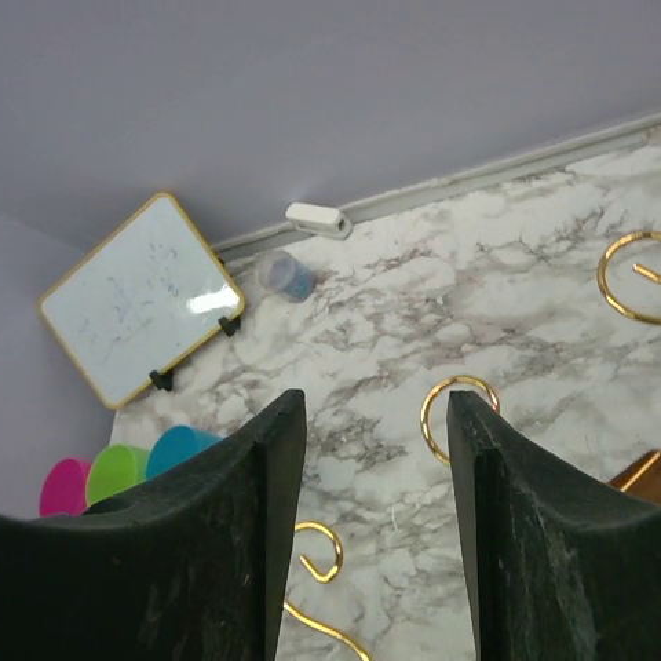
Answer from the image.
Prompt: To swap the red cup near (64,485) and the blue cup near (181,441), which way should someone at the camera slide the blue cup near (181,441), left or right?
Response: left

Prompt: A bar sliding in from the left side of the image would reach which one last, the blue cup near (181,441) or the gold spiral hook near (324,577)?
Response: the gold spiral hook

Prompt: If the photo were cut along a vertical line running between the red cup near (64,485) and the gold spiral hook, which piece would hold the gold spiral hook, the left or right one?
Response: right

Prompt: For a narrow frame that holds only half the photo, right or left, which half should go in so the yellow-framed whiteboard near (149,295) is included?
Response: left

